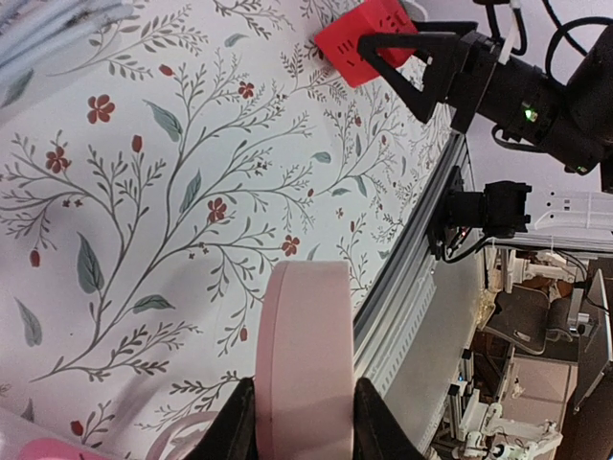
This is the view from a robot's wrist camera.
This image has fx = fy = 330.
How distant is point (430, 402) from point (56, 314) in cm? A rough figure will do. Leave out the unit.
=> 68
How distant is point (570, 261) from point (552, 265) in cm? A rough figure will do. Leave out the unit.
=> 63
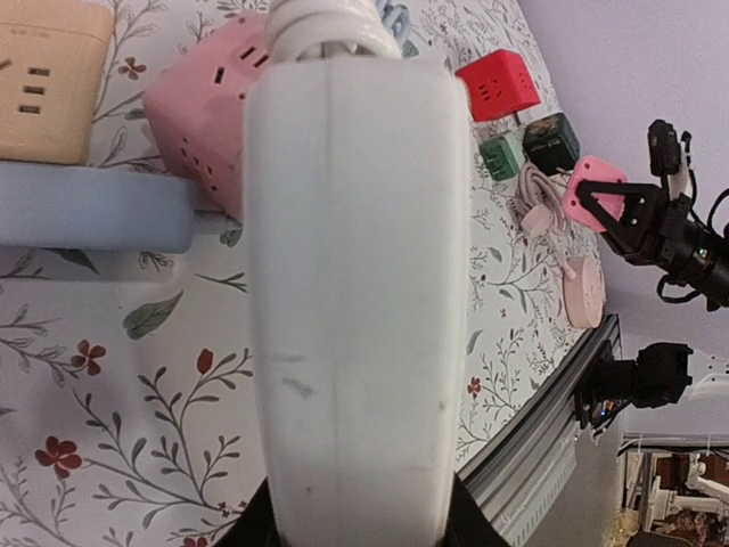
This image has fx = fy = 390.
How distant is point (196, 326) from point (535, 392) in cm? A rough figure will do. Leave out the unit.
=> 35
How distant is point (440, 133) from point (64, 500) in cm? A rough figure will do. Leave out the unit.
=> 19
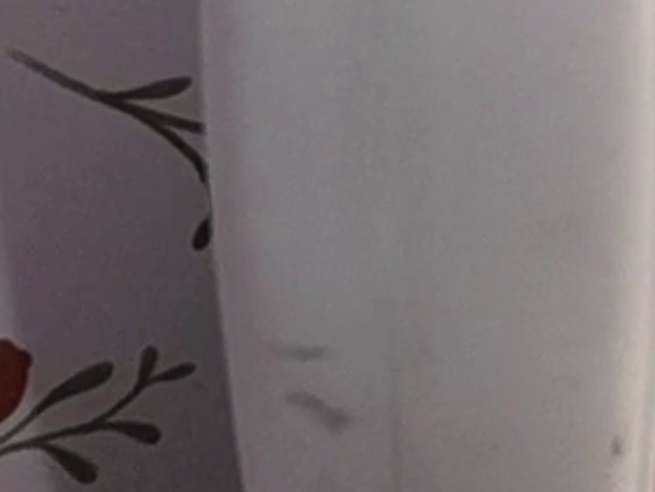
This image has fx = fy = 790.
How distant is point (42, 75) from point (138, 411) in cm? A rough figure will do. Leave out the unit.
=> 5
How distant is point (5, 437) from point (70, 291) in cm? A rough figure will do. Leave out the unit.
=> 2
